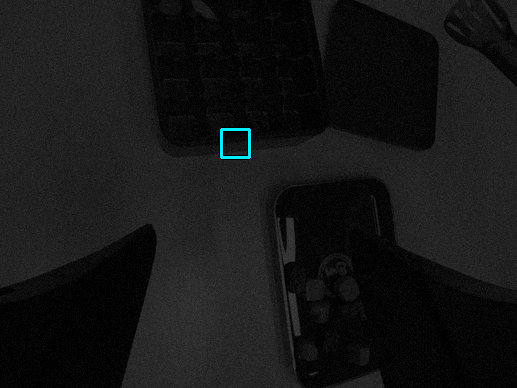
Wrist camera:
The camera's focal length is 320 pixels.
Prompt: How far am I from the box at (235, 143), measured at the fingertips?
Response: Estimated at 190 mm.

